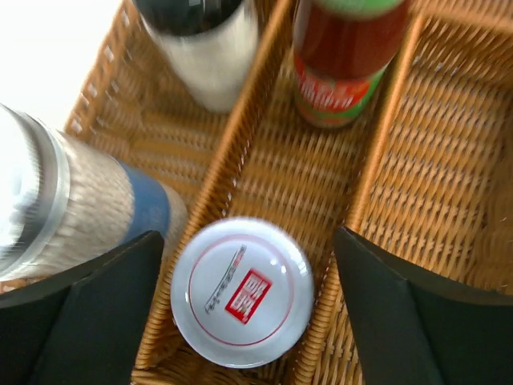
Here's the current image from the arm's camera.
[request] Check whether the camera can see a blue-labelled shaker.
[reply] yes
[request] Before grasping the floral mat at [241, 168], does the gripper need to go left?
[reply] I can't find the floral mat in this picture.
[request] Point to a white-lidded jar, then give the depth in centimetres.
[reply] [242, 291], 13.2 centimetres
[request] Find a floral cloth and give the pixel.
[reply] The camera can't see the floral cloth from here.
